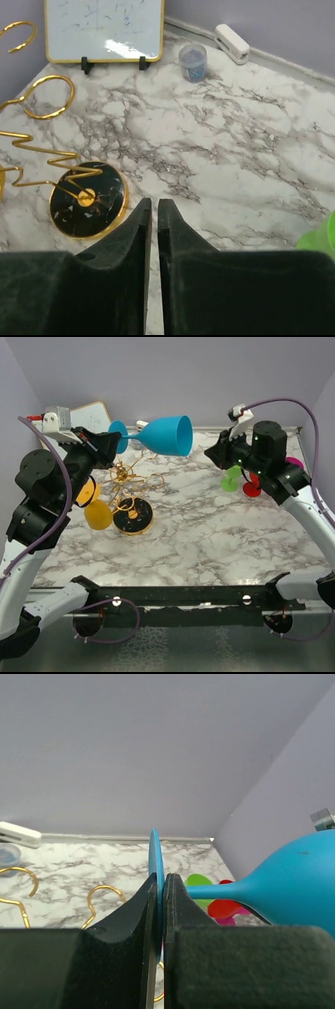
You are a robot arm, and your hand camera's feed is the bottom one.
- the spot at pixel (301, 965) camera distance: 30 millimetres.
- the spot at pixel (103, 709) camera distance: 591 millimetres.
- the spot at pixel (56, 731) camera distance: 587 millimetres.
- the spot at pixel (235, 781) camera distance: 936 millimetres.
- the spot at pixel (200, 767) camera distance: 826 millimetres.
